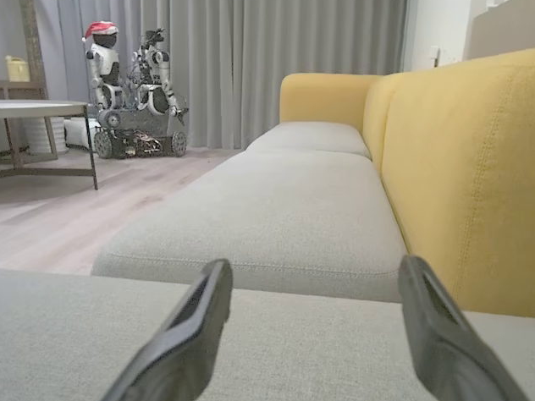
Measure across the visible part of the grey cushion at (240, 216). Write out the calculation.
Real size ≈ 51.1 cm
Edges: (149, 209), (398, 229)
Apparent size = √((398 − 149)² + (229 − 209)²) = 250 px
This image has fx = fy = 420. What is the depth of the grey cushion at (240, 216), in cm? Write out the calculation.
Distance from the camera = focal length × real size ÷ apparent size = 420 × 51.1 ÷ 250 = 85.8 cm
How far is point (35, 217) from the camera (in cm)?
185.2
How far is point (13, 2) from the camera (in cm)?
304.7
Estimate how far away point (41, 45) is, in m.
3.331
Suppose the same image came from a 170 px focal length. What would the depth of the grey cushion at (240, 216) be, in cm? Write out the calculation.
Distance from the camera = focal length × real size ÷ apparent size = 170 × 51.1 ÷ 250 = 34.7 cm
